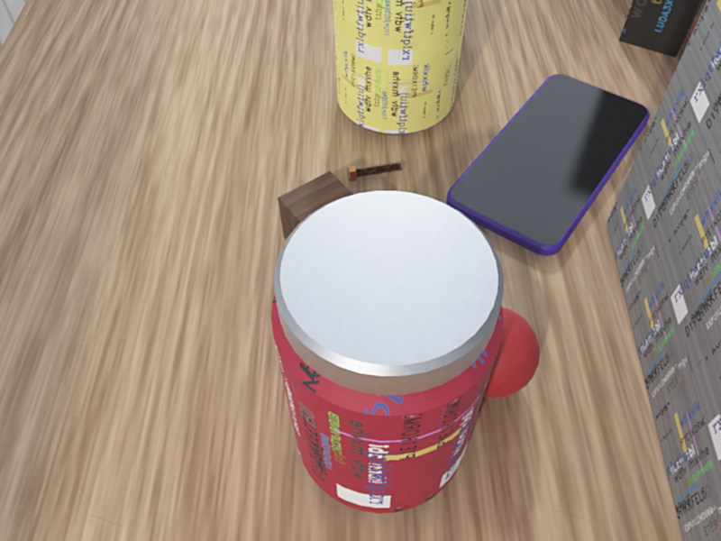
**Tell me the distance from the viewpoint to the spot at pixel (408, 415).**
180 mm.

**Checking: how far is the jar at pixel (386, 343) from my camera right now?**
170 mm.

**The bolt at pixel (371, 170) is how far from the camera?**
368 mm.

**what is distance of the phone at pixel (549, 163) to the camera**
366 mm.

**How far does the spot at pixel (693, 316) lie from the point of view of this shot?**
248 mm.

